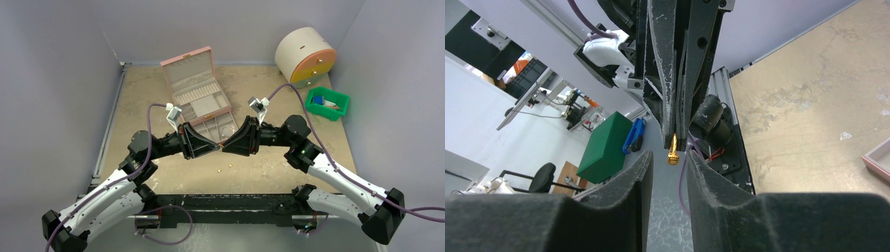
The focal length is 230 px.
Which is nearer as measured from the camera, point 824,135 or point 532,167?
point 824,135

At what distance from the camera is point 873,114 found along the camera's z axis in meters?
0.383

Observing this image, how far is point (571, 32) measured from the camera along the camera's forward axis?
0.689 m

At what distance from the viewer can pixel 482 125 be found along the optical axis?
221.7 centimetres

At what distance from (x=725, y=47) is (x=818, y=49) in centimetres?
25.7

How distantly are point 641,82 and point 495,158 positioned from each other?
2.611m

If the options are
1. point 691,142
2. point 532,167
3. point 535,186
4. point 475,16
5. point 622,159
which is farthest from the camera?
point 532,167

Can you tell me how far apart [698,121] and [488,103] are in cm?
269.9

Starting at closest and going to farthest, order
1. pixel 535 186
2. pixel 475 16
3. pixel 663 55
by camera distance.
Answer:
1. pixel 663 55
2. pixel 475 16
3. pixel 535 186

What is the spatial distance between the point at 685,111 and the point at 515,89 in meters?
3.075

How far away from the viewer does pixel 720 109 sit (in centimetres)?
48.7

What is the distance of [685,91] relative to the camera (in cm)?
16.1

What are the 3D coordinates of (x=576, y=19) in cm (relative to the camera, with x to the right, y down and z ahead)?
(-28.6, -33.0, 67.3)

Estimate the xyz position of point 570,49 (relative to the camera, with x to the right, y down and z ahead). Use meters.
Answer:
(-0.365, -0.286, 0.814)

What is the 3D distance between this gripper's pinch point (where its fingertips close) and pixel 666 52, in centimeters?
7.4

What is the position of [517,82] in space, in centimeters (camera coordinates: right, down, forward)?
(-179.0, -54.9, 262.8)

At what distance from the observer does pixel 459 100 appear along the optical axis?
2.154 metres

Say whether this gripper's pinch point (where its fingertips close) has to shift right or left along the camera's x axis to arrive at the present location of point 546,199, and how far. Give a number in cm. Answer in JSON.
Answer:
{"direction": "left", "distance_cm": 1.7}

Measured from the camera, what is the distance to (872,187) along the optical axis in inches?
13.02

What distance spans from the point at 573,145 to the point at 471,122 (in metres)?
0.990

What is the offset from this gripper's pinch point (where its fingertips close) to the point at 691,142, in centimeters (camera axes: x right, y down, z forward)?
(5.5, 1.7, 45.6)

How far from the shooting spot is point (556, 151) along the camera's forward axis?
2628 millimetres

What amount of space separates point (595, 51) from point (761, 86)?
0.419 meters

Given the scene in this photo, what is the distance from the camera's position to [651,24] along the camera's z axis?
6.65 inches

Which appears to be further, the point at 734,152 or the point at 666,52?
the point at 734,152

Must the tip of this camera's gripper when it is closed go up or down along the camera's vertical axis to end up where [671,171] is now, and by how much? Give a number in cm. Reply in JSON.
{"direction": "down", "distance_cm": 10.2}

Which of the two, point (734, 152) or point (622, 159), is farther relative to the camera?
point (622, 159)
